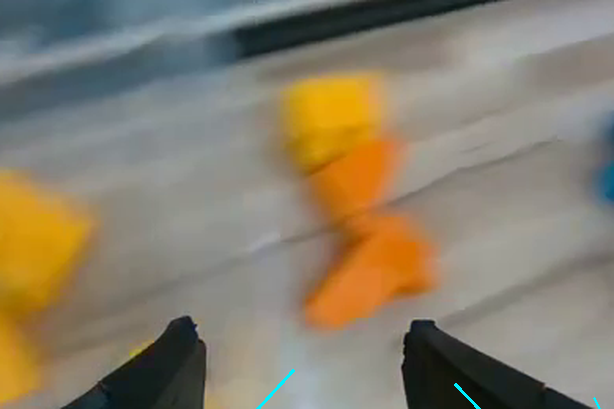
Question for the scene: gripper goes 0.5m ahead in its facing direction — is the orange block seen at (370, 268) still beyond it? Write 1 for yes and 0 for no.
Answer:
0
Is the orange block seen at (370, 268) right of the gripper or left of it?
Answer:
Right.
